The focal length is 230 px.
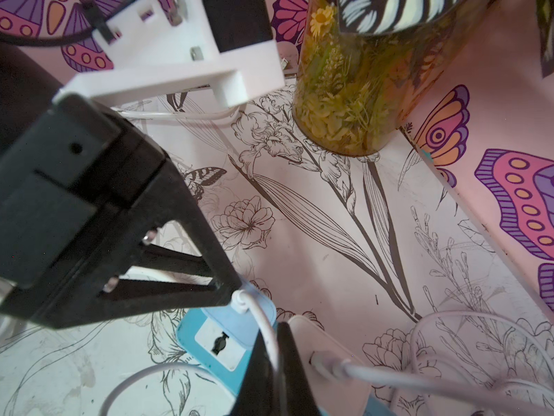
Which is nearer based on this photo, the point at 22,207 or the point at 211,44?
the point at 22,207

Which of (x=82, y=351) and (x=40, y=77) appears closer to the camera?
(x=40, y=77)

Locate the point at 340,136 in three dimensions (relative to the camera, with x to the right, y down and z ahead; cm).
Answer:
(7.5, -8.0, 27.8)

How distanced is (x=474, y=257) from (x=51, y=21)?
550 millimetres

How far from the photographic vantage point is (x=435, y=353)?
205 mm

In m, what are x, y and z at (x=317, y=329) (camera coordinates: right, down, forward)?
(0.019, 0.055, 0.115)

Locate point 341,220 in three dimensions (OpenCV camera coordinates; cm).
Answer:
(7.0, 1.2, 25.3)

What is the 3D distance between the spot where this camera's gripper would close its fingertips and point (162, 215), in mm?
63

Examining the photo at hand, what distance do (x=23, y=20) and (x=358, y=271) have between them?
458mm

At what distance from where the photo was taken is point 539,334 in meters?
0.226

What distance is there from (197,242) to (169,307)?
33 mm

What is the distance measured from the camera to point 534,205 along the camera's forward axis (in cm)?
25.2

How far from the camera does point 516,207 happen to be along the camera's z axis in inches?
10.50

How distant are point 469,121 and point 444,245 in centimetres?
15.0

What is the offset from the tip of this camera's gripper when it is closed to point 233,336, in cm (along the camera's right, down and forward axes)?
(-2.7, 2.7, 5.4)

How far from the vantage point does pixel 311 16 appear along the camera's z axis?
8.81 inches

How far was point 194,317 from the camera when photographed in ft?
0.533

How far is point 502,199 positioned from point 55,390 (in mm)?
450

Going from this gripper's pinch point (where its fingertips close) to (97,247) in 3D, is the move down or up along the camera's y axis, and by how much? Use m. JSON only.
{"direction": "up", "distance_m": 0.037}

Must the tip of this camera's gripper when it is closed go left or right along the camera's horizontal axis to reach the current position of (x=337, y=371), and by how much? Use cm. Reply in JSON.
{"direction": "right", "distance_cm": 2.6}

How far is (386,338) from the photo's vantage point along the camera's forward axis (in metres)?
0.205

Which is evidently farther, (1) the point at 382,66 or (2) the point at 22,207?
(1) the point at 382,66

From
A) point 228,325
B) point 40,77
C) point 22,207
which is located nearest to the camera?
point 22,207

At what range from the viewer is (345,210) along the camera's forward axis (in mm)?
259

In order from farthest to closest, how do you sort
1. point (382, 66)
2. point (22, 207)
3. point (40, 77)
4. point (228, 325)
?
point (382, 66) → point (228, 325) → point (40, 77) → point (22, 207)

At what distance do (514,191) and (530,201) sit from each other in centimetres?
1.6

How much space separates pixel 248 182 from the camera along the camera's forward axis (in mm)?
259
